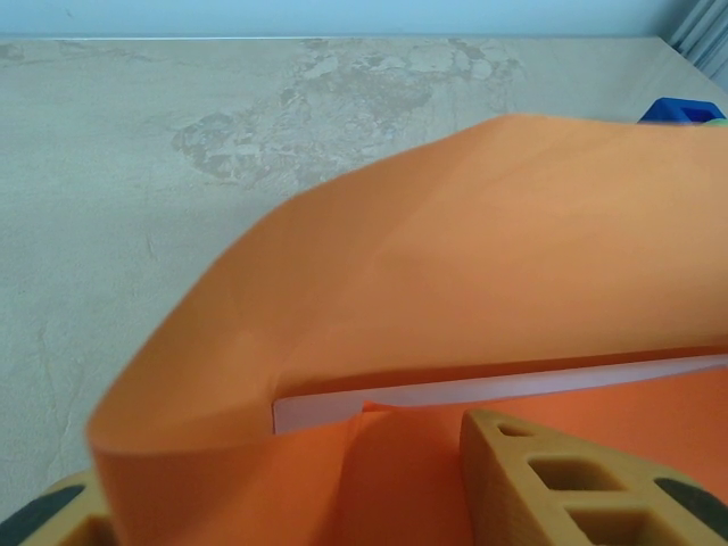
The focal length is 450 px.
In terms of distance to the camera, between point (x=122, y=96) and point (x=491, y=438) the larger belongs to point (x=122, y=96).
Point (x=93, y=484) is at a depth of 6 cm.
From the camera's viewpoint, the farther of point (x=255, y=171) and point (x=486, y=97) is point (x=486, y=97).
Of point (x=122, y=165) and point (x=159, y=29), the more distant from the viewpoint is point (x=159, y=29).
Measured point to point, point (x=491, y=438) and point (x=159, y=29) are 54 cm apart.
